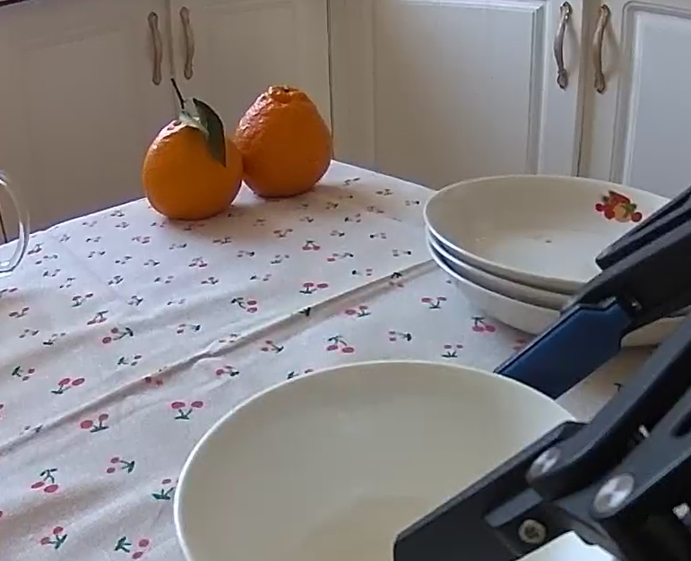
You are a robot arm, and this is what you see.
Tell me how far into the scene the white bowl seen at (354, 535) sits, measured from the camera. Tell me briefly.
About 18.6 cm from the camera.
How far into the scene is the spot at pixel (29, 429), counting from the camera? Tell me briefly.
I'd say 27.4 cm.
Estimate the distance between the camera and the spot at pixel (107, 339). Tell me briefly.
The depth is 34.5 cm.
Compared with the cherry-print tablecloth seen at (194, 319), is the spot at pixel (107, 29) closer to the camera?
nope
